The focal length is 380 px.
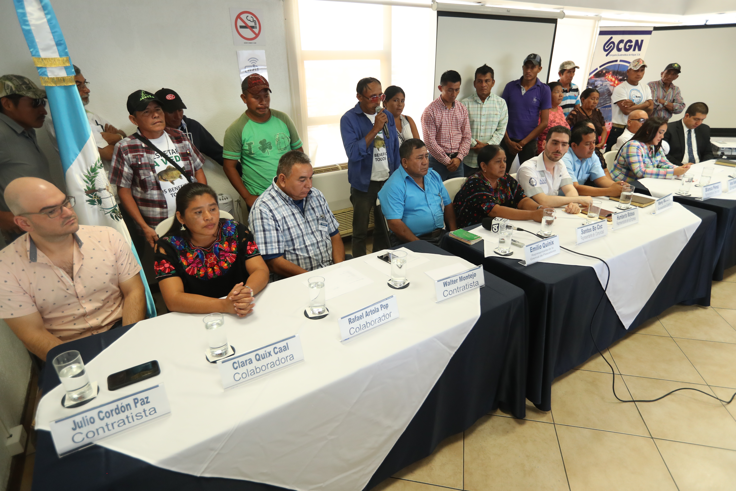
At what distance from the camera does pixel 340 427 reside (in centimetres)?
121

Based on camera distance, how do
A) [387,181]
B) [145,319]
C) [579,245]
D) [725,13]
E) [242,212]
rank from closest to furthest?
1. [145,319]
2. [579,245]
3. [387,181]
4. [242,212]
5. [725,13]

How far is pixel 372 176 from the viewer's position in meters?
3.14

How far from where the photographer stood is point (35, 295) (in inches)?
56.5

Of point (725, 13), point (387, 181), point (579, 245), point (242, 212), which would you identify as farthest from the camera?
point (725, 13)

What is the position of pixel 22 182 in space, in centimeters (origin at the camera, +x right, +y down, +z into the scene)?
(-123, -22, 134)

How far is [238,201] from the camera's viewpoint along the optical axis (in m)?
3.26

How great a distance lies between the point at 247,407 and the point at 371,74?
3472 mm

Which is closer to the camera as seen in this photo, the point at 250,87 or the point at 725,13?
the point at 250,87

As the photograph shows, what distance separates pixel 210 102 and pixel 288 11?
0.96 metres

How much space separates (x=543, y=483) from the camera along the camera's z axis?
61.1 inches

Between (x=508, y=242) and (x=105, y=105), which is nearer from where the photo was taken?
(x=508, y=242)

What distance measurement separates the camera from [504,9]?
409 centimetres

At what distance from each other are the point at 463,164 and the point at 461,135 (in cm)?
33

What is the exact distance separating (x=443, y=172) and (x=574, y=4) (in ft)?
9.70

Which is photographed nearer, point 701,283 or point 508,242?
point 508,242

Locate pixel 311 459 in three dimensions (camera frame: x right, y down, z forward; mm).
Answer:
(-178, 674, 1186)

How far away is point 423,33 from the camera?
12.7 feet

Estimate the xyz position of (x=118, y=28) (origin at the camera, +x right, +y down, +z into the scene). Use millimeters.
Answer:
(-1669, -1455, 2521)

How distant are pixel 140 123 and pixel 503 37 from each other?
3858mm

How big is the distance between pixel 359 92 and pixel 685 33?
6.34 m

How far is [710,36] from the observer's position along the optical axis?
238 inches

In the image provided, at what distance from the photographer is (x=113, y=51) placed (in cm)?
254
